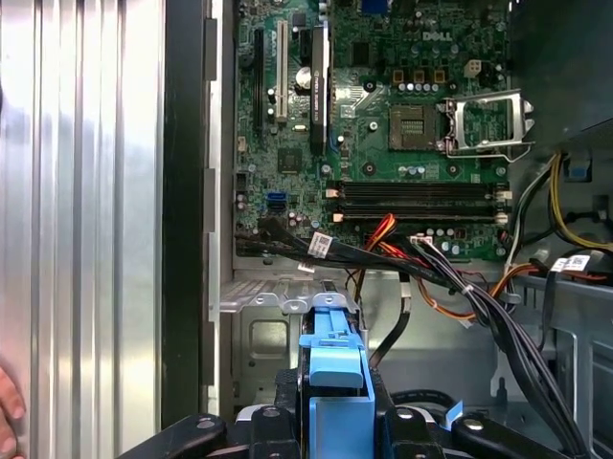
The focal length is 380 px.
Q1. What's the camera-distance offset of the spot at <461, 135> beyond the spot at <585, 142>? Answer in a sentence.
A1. The spot at <461, 135> is more remote from the camera than the spot at <585, 142> by 0.05 m.

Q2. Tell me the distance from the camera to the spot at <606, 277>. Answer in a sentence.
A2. Relative to the camera, the spot at <606, 277> sits at a depth of 0.29 m.

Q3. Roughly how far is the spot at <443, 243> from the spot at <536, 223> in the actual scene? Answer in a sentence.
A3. A string stretched from the spot at <443, 243> to the spot at <536, 223> would measure 0.09 m.

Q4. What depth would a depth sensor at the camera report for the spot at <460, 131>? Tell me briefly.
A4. The depth of the spot at <460, 131> is 0.33 m.

